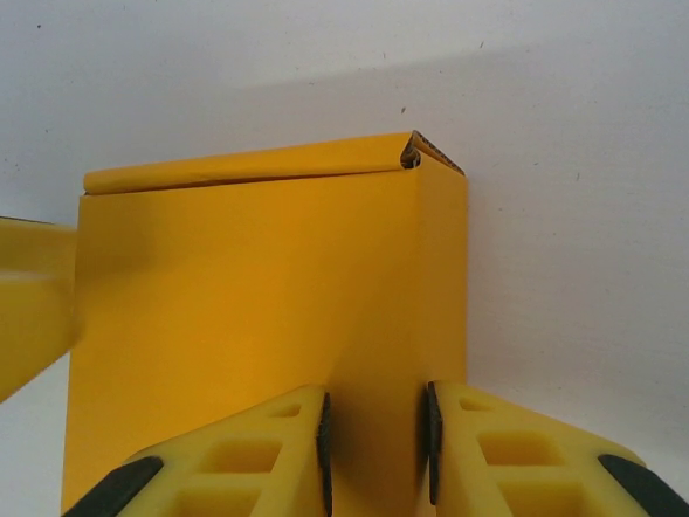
lateral correction for the box at (x=253, y=276) ... left
Gripper-view vertical move to the box at (x=253, y=276) ... up
tool tip to the box at (x=253, y=276) along axis (cm) ... 1.2
